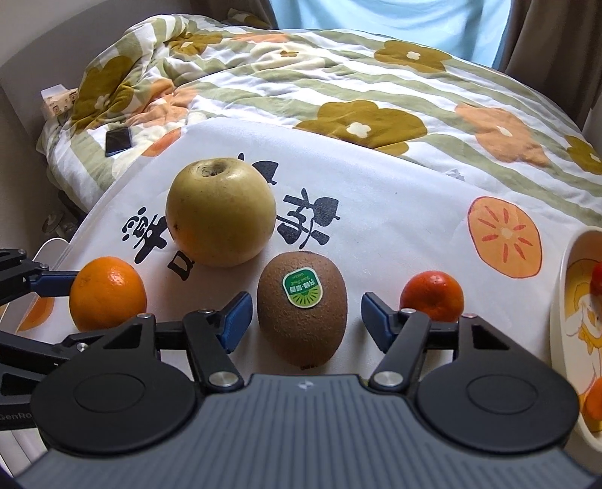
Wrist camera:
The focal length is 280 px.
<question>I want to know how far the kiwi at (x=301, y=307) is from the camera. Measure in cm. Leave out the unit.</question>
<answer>11.8</answer>
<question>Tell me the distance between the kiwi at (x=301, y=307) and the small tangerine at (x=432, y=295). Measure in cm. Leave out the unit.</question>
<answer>7.4</answer>
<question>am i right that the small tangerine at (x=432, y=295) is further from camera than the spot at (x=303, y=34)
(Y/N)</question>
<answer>N</answer>
